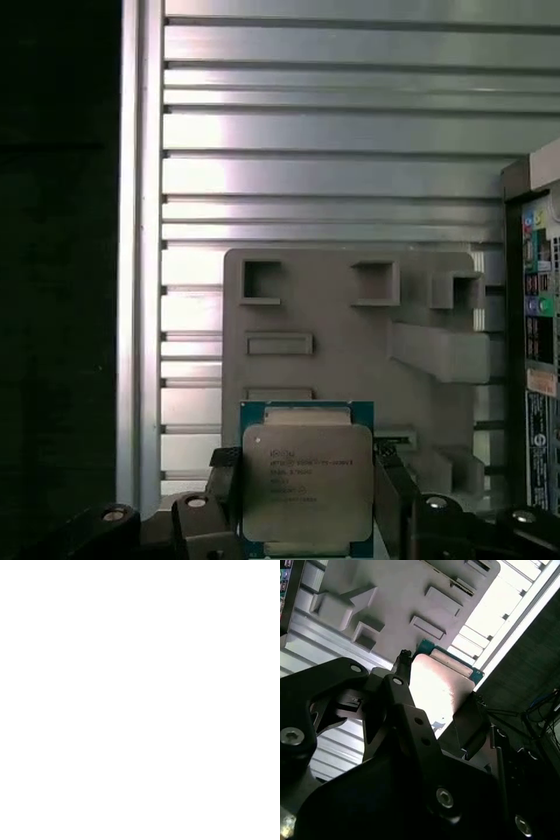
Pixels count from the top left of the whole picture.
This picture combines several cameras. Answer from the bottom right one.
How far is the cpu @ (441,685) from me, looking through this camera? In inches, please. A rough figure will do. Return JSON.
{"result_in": 6}
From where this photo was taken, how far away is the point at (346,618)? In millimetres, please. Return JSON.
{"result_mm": 233}
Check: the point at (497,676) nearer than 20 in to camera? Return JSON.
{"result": false}
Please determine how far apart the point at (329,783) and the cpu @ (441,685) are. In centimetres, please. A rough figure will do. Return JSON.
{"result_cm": 10}
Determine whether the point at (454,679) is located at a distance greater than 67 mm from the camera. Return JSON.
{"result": true}
